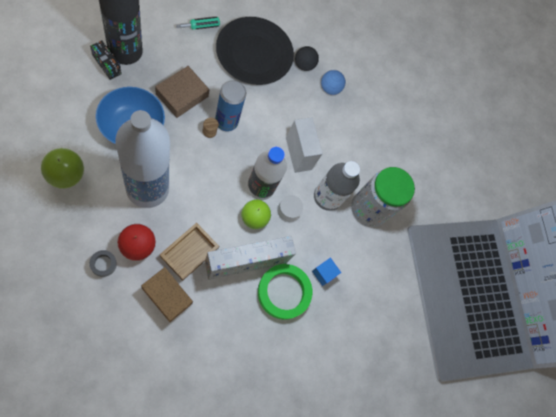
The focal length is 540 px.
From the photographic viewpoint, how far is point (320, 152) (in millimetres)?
1117

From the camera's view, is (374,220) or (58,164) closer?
(58,164)

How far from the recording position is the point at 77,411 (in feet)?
3.182

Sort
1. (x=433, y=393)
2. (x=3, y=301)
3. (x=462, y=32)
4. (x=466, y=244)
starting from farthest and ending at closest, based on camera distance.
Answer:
(x=462, y=32) > (x=466, y=244) > (x=433, y=393) > (x=3, y=301)

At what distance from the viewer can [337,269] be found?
1.104m

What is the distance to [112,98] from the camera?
1.136 m

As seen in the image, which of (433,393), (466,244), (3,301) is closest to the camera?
(3,301)

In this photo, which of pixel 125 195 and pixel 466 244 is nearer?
pixel 125 195

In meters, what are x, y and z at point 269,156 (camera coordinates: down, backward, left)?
(-0.095, -0.999, 0.015)

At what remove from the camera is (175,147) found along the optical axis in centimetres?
115.9

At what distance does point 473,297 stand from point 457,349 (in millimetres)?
121

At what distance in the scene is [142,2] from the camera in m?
1.251

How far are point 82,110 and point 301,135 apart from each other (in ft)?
1.532

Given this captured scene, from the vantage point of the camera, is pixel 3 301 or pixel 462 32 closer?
pixel 3 301

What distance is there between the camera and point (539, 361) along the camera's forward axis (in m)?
1.139

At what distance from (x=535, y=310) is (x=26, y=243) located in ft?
3.445

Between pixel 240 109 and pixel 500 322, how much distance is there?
0.718 meters

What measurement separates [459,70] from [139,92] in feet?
2.591

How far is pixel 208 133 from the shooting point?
45.51 inches

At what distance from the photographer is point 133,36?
1.110 meters

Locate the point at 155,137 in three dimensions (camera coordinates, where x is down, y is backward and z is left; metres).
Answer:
(-0.114, -0.869, 0.196)

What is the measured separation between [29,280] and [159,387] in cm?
31.8

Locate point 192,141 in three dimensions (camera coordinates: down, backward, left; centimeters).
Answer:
(-14.6, -117.0, 18.5)
